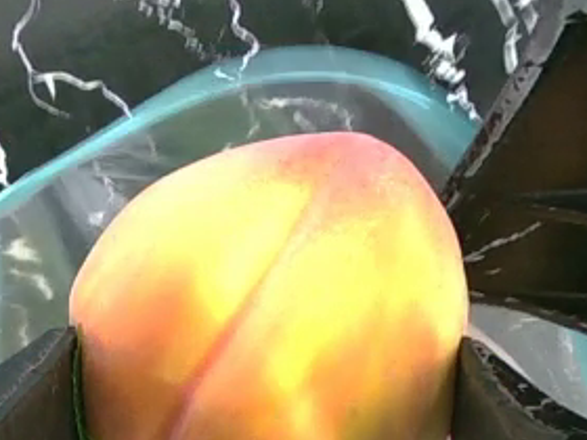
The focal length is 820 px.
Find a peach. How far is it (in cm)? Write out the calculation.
Position in the image: (267, 309)
Opposite edges: (83, 379), (463, 323)
Apparent size = √((463 - 83)² + (379 - 323)²) = 384 px
True size ≈ 6.3 cm
Depth = focal length · true size / apparent size = 820 · 6.3 / 384 = 13.5 cm
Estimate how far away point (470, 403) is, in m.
0.131
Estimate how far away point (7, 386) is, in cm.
11.3
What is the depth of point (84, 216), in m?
0.317
